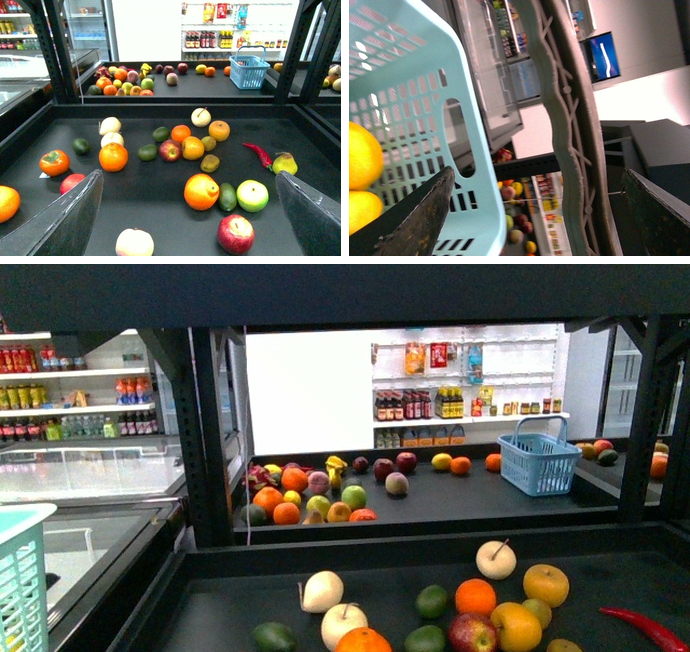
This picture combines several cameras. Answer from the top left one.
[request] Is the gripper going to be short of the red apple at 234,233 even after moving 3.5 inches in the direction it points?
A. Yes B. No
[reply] A
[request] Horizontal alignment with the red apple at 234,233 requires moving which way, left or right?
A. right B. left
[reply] A
